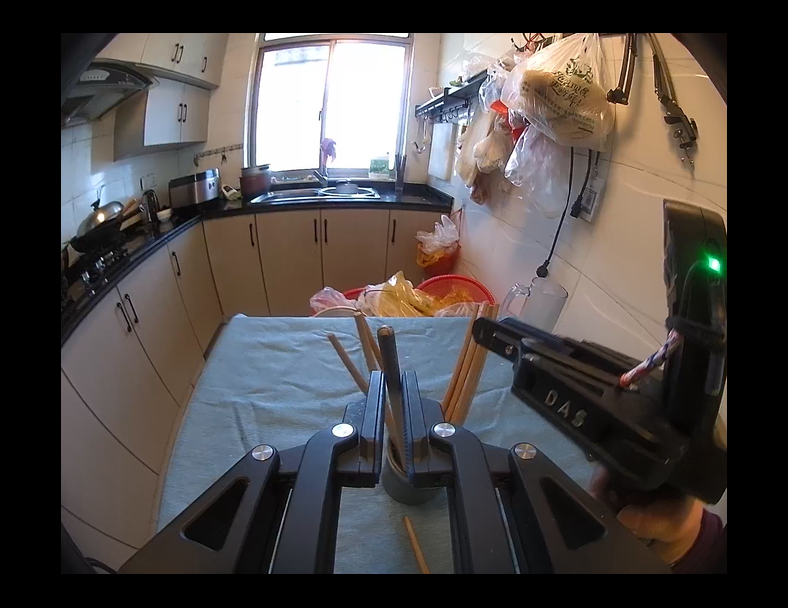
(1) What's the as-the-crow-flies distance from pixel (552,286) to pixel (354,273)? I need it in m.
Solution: 1.19 m
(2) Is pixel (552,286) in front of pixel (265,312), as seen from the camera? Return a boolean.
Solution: true
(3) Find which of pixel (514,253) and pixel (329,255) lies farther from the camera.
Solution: pixel (329,255)
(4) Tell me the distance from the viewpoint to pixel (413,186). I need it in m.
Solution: 1.74 m
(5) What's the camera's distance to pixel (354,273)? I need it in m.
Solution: 1.49 m
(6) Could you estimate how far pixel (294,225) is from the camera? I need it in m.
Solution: 1.28 m
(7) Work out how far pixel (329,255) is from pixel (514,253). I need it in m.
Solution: 0.97 m
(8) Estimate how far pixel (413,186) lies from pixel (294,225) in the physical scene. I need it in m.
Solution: 0.91 m
